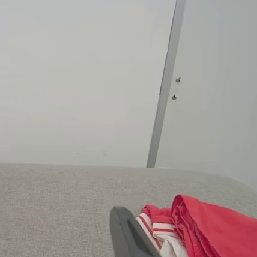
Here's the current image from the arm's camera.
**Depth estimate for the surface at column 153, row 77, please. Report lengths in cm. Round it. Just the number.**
66

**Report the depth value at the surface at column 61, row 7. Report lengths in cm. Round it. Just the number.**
57

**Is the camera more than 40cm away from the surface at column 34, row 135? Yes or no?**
yes

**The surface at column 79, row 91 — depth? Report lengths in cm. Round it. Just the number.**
63

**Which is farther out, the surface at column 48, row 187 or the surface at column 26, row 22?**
surface at column 26, row 22

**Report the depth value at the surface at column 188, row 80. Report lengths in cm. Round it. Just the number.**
74

